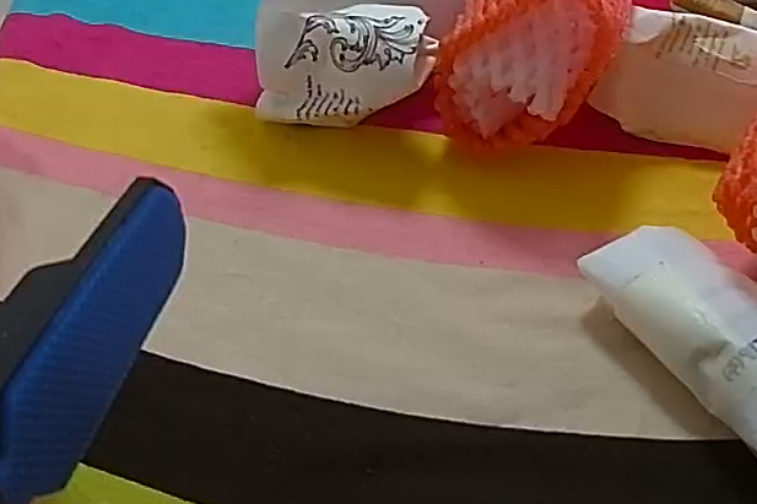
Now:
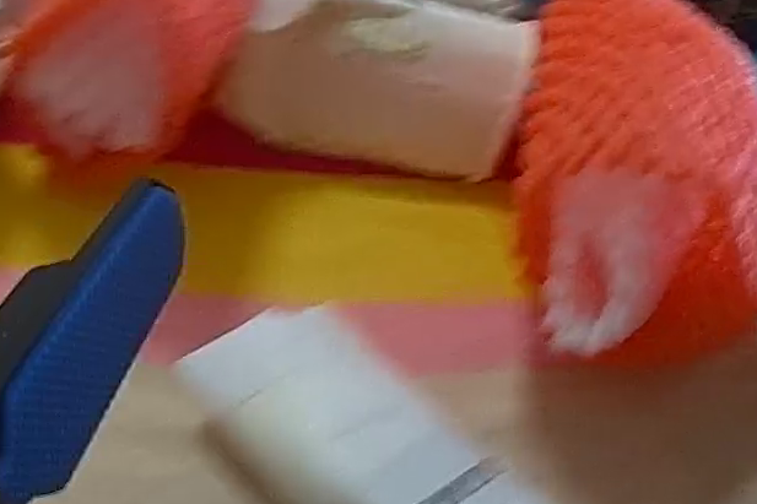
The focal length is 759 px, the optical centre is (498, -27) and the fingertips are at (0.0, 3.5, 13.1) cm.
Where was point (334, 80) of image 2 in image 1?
[684, 82]
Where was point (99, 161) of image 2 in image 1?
[501, 137]
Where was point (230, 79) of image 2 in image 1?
[606, 78]
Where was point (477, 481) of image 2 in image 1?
out of view
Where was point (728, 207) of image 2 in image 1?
out of view
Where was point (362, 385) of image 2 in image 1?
[713, 270]
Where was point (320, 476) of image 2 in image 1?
[689, 323]
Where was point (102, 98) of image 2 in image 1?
[524, 81]
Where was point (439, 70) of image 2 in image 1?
out of view
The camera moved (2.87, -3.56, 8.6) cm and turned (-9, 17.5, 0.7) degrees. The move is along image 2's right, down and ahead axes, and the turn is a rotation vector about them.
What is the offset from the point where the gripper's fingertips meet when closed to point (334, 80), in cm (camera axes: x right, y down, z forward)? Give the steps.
Match in image 1: (684, 82)
Lens distortion: small
With the camera's turn undone = (684, 82) rotated by (9, -17.5, -0.7) degrees = (448, -41)
Parallax in y = -41 - 80 = -121 px
Pixels from centre = -41 - (-27) = -14 px
Depth = (focal length · move down - pixels from centre · move ahead) / parallax = (759 · (-3.56) - (-14) · 8.6) / (-121) = (-2702.04 - (-120.4)) / (-121) = -2581.64 / (-121) = 21.3 cm
Right of the camera = (x - centre x) · depth / focal length = (334 - 498) · 21.3 / 759 = -4.6 cm
Down from the camera = (y - centre y) · depth / focal length = (80 - (-27)) · 21.3 / 759 = 3.0 cm
Offset = (right, down, depth) - fingertips = (-4.6, 3.0, 21.3) - (0.0, 3.5, 13.1) = (-4.6, -0.5, 8.2) cm
Between the fingers? no
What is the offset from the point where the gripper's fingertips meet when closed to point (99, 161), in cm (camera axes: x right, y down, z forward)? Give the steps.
Match in image 1: (501, 137)
Lens distortion: too large to triangulate
Depth ≈ 18.8 cm
Right of the camera ≈ -11.2 cm
Down from the camera ≈ 5.3 cm
Offset = (right, down, depth) - fingertips = (-11.2, 5.3, 18.8) - (0.0, 3.5, 13.1) = (-11.2, 1.8, 5.7) cm
Between the fingers? no
